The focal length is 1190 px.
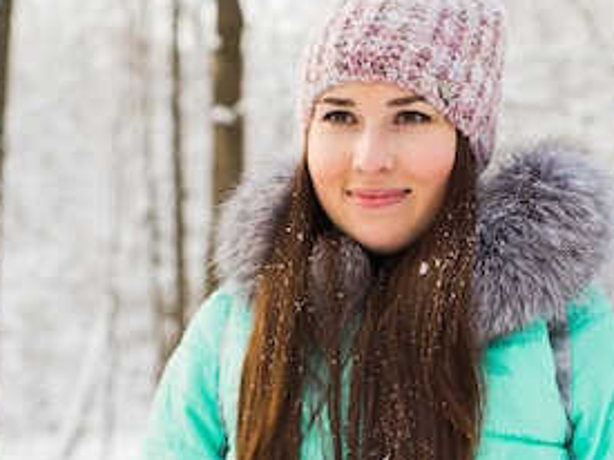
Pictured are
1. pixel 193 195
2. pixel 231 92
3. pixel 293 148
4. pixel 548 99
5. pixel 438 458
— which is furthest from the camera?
pixel 193 195

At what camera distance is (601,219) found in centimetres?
193

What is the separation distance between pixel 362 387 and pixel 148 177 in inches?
719

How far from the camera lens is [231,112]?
7.79 meters

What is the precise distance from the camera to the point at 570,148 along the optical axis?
204 cm

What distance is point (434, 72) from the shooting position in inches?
74.9

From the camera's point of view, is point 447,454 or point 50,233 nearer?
point 447,454

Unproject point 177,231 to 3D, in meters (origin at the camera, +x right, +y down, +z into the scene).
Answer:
(-1.59, 0.01, 14.56)

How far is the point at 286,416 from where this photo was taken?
5.97 feet

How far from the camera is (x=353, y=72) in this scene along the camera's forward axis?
191 cm

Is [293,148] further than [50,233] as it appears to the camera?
No

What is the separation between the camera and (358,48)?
1.92 metres

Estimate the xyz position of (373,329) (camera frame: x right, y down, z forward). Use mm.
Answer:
(102, 152, 1862)

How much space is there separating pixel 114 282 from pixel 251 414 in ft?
58.6

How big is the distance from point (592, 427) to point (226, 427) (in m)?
0.56

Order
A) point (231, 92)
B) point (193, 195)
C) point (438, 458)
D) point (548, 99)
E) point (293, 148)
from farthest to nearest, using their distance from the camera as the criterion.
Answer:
1. point (193, 195)
2. point (548, 99)
3. point (231, 92)
4. point (293, 148)
5. point (438, 458)

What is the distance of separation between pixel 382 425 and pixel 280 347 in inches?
7.6

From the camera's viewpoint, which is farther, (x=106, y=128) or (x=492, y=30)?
(x=106, y=128)

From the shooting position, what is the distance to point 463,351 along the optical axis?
1.80 meters

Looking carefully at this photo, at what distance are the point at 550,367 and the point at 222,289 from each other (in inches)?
22.2

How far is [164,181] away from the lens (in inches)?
1214

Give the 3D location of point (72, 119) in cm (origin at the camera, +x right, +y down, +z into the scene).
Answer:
(-706, -333, 3540)

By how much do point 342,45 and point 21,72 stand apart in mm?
38017
